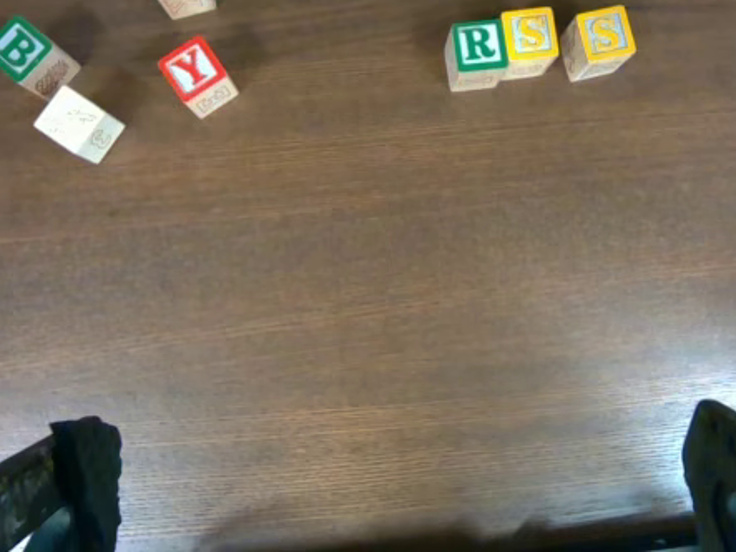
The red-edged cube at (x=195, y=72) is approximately 3 cm in width.
